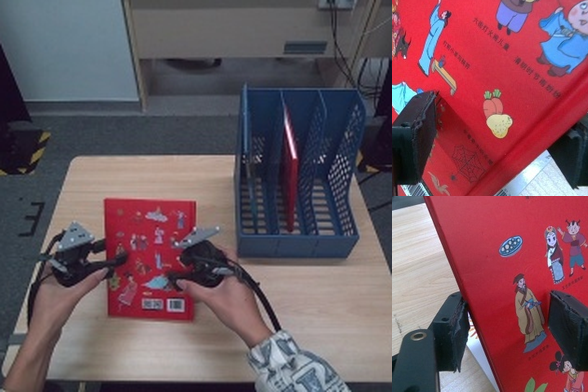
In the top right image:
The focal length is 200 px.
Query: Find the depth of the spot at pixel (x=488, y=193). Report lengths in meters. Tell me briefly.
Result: The spot at pixel (x=488, y=193) sits 0.083 meters from the camera.
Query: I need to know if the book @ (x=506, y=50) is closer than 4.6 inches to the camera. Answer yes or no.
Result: yes
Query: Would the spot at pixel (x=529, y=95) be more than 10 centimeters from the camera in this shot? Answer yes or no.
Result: no
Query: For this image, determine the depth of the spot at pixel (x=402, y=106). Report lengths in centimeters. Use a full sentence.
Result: The range from the camera to the spot at pixel (x=402, y=106) is 11.1 centimeters.
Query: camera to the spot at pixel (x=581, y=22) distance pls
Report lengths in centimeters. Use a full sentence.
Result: The camera sees the spot at pixel (x=581, y=22) at a depth of 5.2 centimeters.
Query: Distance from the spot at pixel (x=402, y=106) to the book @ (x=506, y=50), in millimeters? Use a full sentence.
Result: The direct distance between the book @ (x=506, y=50) and the spot at pixel (x=402, y=106) works out to 74 millimeters.
